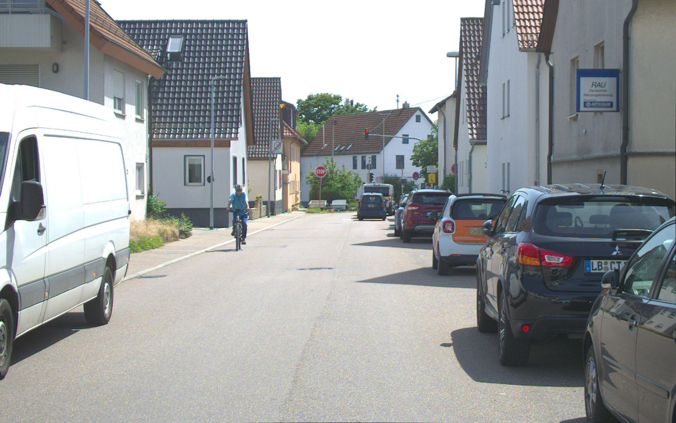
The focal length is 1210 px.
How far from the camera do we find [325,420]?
8.17 meters

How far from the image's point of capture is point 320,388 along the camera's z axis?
9447mm

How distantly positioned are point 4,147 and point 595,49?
59.4 feet

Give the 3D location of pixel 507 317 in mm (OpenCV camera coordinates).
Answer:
(1616, 1034, 11371)

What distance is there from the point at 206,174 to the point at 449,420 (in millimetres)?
46383

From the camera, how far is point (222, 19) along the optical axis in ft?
188

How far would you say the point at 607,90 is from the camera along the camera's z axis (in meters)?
22.3

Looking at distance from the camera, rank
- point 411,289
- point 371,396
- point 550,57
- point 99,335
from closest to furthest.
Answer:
point 371,396 < point 99,335 < point 411,289 < point 550,57

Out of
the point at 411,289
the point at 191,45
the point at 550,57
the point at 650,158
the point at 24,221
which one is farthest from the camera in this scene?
the point at 191,45

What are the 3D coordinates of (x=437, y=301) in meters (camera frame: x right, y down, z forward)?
(1.44, 1.32, 17.05)

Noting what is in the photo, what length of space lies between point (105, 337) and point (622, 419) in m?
7.29

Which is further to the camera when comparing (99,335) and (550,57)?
(550,57)

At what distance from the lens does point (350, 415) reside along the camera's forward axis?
834cm

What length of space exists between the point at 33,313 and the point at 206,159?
143 ft

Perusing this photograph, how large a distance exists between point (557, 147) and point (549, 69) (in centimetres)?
230

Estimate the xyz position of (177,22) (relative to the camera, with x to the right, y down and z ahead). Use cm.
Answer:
(-753, -873, 5737)

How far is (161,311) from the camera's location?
52.6ft

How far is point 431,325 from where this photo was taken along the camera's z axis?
1403 centimetres

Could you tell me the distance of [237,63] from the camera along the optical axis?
55.8 metres

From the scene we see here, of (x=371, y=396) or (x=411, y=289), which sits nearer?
(x=371, y=396)

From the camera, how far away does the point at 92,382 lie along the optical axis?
9900mm

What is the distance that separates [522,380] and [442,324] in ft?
13.5
